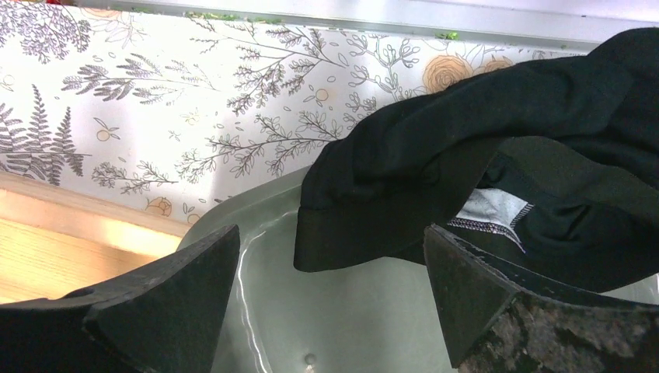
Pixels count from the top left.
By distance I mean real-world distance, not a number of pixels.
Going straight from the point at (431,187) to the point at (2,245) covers 29.2 cm.
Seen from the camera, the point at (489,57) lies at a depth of 26.1 cm.
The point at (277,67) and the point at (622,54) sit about 21.7 cm from each other.
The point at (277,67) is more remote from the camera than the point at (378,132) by 6.0 cm.
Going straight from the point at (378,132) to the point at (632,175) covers 16.7 cm.
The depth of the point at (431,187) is 21.7 cm.
